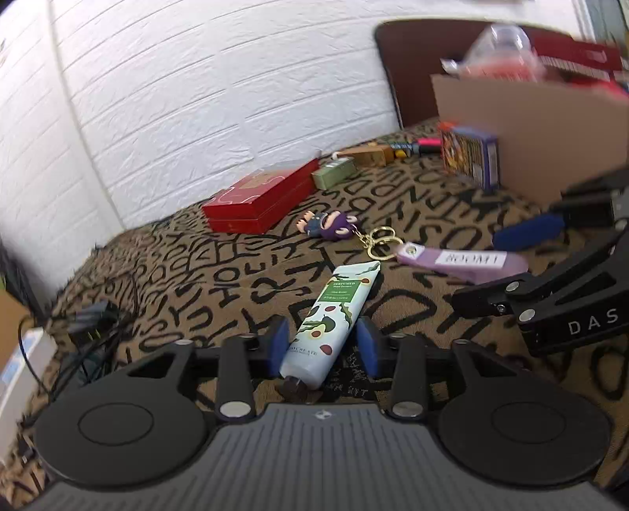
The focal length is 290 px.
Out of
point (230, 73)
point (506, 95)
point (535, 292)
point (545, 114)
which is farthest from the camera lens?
point (230, 73)

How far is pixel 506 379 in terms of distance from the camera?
6.3 cm

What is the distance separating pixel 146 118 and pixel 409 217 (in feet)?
1.461

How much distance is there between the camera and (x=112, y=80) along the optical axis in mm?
332

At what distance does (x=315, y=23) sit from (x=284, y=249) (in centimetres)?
47.1

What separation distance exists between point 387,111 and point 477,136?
37.7cm

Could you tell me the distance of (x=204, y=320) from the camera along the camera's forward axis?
0.218 m

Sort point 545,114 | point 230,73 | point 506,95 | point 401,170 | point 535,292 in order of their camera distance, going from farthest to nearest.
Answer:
point 230,73 > point 401,170 > point 506,95 > point 545,114 > point 535,292

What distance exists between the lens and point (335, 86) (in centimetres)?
50.2

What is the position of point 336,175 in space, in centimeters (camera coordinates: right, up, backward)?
(1.9, 10.6, -36.5)

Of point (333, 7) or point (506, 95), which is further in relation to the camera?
point (333, 7)

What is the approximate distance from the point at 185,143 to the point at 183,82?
11.0 cm

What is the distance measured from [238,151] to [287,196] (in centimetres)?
22.3

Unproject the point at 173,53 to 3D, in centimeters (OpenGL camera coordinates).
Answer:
(-25.2, 35.0, -36.1)

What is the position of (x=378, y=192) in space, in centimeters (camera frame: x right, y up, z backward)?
(6.5, 7.6, -32.2)

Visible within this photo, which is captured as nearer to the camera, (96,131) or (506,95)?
(506,95)

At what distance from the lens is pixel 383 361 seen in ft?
0.302

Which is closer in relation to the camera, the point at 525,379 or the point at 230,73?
the point at 525,379

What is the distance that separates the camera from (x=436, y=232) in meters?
0.232

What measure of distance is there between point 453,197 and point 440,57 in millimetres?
519

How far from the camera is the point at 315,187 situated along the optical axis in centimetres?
36.8

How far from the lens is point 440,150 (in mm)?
353

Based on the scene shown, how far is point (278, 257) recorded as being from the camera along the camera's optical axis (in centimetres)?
26.8
